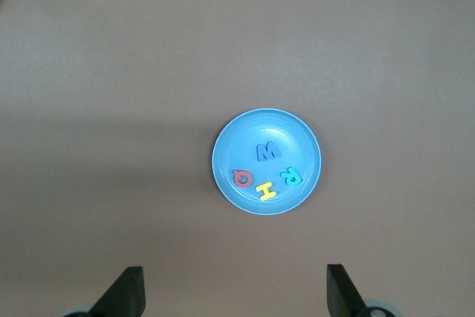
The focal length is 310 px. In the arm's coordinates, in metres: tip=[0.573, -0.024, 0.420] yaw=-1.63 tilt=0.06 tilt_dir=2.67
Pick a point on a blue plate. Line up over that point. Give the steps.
Blue plate: at (266, 155)
Going straight down, the gripper lands at: (253, 150)
Error right in the image ~ 0.023 m
Error up in the image ~ -0.010 m
Image right, in the arm's axes = (cos(yaw), sin(yaw)) = (cos(-1.63), sin(-1.63)) = (-0.059, -0.998)
Image up, in the arm's axes = (-sin(yaw), cos(yaw)) = (0.998, -0.059)
Move = error right * image right + error up * image up = 0.023 * (-0.059, -0.998) + (-0.010) * (0.998, -0.059) = (-0.011, -0.022) m
Goal = tip + move = (0.573, -0.024) + (-0.011, -0.022) = (0.562, -0.046) m
Distance to move = sqrt((-0.011)**2 + (-0.022)**2) = 0.025 m
Lined up before moving (within 0.02 m)? 0.025 >= 0.02, so no
